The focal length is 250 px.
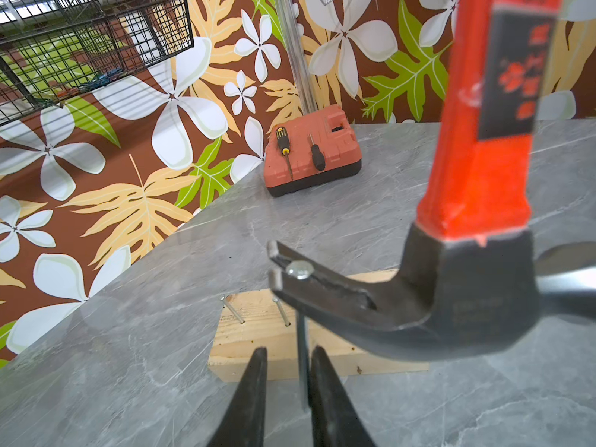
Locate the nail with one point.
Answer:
(300, 270)

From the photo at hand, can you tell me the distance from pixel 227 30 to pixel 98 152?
37.7cm

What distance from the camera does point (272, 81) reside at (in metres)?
0.689

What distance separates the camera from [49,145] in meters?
0.390

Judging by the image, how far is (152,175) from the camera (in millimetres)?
514

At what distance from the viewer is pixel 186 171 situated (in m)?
0.564

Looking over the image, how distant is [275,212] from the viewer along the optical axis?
18.82 inches

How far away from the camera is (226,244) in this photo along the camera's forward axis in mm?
449

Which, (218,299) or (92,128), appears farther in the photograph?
(92,128)

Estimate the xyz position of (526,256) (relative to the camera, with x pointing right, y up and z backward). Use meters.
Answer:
(0.056, -0.007, -0.064)

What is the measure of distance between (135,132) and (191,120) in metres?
0.118

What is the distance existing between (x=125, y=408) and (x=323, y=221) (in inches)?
13.37

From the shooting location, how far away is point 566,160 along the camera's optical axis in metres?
0.355

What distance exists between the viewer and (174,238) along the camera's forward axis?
523 millimetres

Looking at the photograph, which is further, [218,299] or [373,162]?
[373,162]

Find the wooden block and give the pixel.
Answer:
(252, 341)

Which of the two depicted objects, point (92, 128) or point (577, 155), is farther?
point (92, 128)

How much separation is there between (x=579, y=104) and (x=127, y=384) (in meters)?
0.803

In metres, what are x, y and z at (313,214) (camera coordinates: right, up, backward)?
(0.026, 0.016, -0.437)
